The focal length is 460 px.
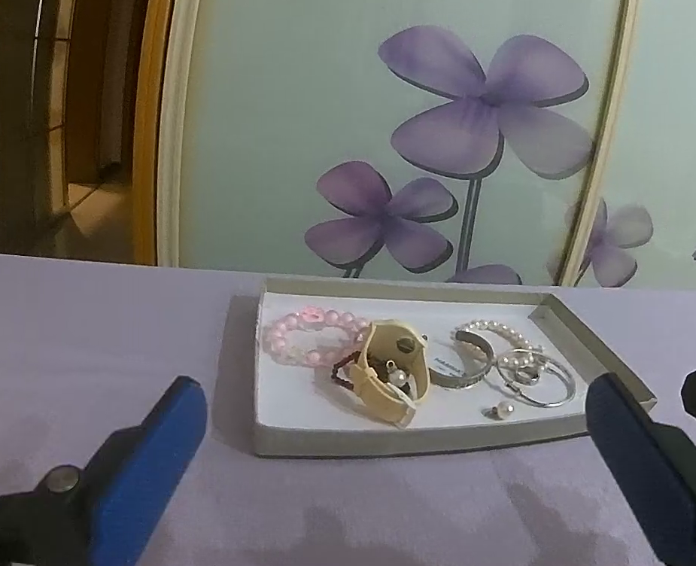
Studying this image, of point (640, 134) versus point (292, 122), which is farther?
point (640, 134)

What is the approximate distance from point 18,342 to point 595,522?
426 millimetres

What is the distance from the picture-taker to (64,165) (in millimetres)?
2381

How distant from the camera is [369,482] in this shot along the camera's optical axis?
0.249 metres

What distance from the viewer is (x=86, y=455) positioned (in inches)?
8.93

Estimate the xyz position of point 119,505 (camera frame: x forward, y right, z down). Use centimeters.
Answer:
(7.1, -4.3, 4.1)

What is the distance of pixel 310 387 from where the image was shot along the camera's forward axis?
319 mm

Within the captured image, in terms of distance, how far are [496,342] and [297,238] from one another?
0.486 meters

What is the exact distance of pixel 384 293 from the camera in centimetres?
42.9

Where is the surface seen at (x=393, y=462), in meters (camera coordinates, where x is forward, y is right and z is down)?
(0.265, 0.025, 0.109)

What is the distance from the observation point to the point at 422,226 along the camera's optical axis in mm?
845

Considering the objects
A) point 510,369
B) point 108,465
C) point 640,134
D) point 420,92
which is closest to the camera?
point 108,465

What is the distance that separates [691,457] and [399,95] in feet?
2.455

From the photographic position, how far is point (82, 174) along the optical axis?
111.96 inches

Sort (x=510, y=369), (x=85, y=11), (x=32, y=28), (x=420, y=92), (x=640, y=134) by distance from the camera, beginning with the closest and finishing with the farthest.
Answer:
1. (x=510, y=369)
2. (x=420, y=92)
3. (x=640, y=134)
4. (x=32, y=28)
5. (x=85, y=11)

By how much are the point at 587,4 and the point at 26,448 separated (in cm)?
101.9

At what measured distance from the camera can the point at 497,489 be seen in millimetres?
249

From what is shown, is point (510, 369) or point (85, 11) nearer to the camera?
point (510, 369)

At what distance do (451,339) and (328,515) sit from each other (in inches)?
8.63

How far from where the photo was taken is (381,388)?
29.0 centimetres

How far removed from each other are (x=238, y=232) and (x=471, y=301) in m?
0.480

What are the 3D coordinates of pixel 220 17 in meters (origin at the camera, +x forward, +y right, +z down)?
(0.623, -0.212, -0.411)

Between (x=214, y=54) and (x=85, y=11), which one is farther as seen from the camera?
(x=85, y=11)
